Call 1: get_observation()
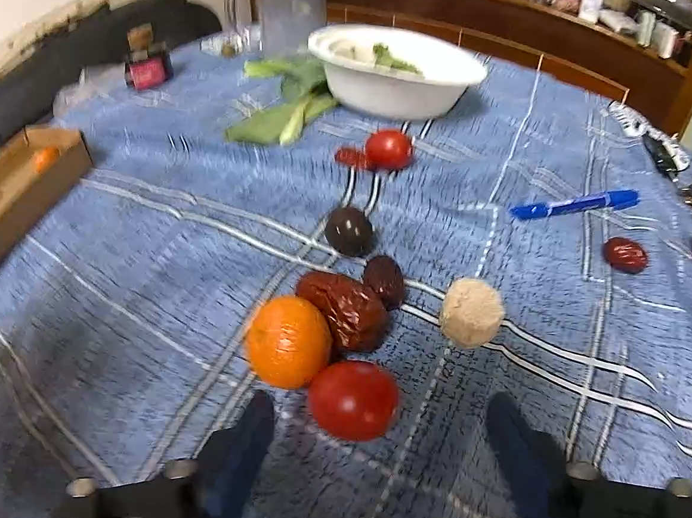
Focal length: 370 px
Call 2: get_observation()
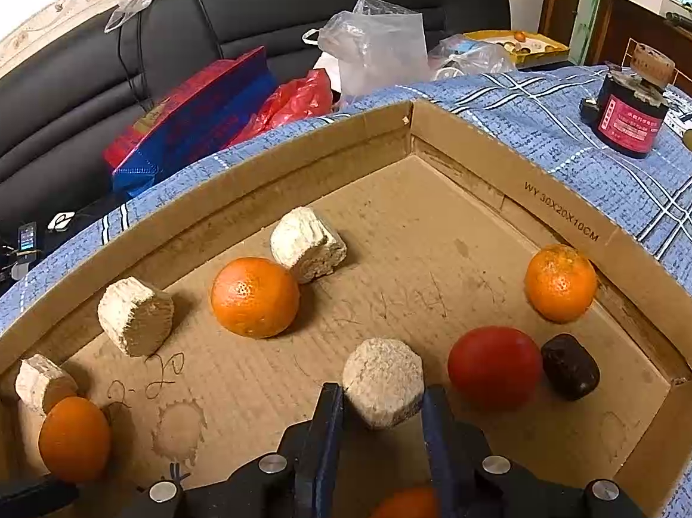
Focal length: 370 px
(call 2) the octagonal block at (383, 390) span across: 28 mm
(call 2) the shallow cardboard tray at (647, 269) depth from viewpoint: 119 mm
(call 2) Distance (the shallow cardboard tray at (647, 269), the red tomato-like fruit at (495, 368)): 80 mm
